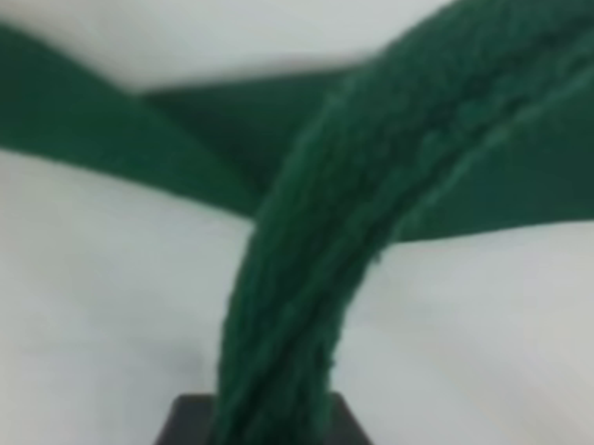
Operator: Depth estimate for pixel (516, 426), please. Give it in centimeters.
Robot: 23.9 cm
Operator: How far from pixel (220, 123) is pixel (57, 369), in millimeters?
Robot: 70 mm
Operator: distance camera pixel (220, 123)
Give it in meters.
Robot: 0.213 m
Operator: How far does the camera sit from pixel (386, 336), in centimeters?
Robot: 23.0 cm
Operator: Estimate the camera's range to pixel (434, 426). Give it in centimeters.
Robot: 23.6 cm
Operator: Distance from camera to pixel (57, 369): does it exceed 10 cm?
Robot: yes
